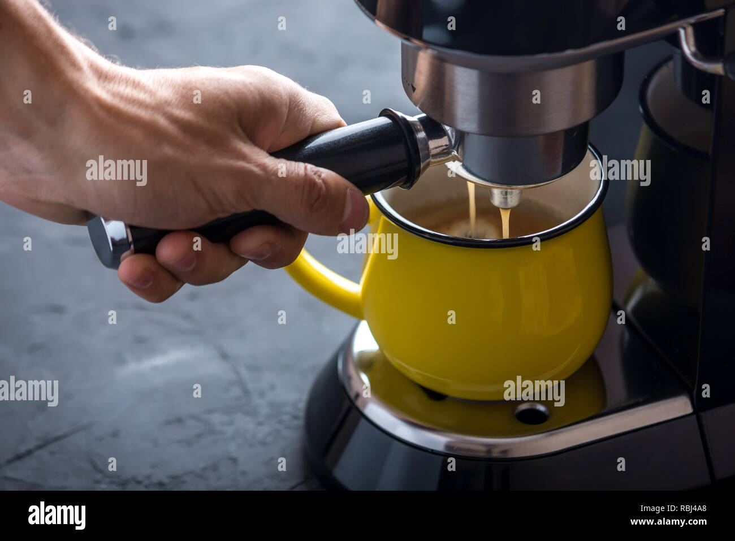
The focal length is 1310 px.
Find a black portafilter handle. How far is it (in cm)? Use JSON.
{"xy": [328, 150], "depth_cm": 45.7}
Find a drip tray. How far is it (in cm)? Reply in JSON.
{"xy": [517, 423], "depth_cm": 51.5}
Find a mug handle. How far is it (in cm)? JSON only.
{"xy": [330, 279], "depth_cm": 53.2}
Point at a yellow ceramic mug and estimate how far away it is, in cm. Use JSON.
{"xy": [480, 289], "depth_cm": 48.0}
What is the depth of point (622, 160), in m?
0.539
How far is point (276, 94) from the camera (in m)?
0.511
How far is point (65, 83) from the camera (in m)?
0.469
